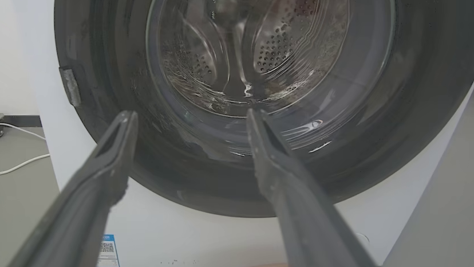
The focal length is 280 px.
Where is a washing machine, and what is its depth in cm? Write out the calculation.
Position in the image: (303, 12)
Edge pixels: (34, 87), (471, 87)
Size in the image = 471 − 34 = 437 px
Real size ≈ 54.5 cm
Depth = focal length × real size ÷ size in the image = 280 × 54.5 ÷ 437 = 34.9 cm
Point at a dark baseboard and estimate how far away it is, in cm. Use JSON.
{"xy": [28, 121], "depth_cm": 104.5}
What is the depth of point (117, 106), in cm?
35.3
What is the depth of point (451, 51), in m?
0.313
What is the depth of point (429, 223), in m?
0.691
